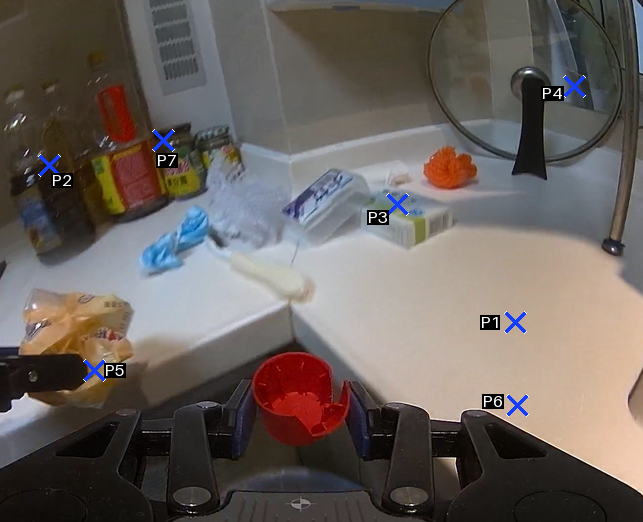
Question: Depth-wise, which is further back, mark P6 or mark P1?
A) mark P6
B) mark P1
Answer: B

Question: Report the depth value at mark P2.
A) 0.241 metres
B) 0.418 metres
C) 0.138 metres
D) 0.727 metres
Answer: B

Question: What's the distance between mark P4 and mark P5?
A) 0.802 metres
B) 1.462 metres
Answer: A

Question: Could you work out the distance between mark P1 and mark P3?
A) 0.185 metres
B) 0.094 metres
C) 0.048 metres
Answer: A

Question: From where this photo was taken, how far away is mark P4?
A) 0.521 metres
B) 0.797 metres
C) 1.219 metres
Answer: A

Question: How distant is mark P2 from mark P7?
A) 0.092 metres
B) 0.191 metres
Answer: B

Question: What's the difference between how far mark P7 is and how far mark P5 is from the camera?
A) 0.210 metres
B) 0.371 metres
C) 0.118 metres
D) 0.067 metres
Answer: B

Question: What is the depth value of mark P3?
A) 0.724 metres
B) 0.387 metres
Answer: B

